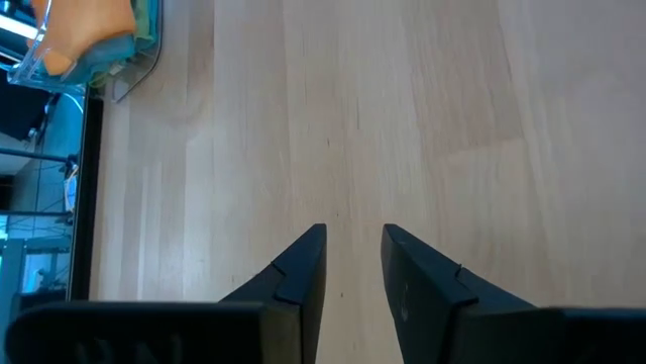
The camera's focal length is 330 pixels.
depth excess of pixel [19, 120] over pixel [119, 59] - 311 cm
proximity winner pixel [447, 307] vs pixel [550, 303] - pixel [447, 307]
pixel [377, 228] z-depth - 18 cm
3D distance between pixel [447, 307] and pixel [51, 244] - 354 cm
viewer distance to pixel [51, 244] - 270 cm
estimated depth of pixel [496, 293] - 6 cm
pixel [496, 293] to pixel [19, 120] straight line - 484 cm
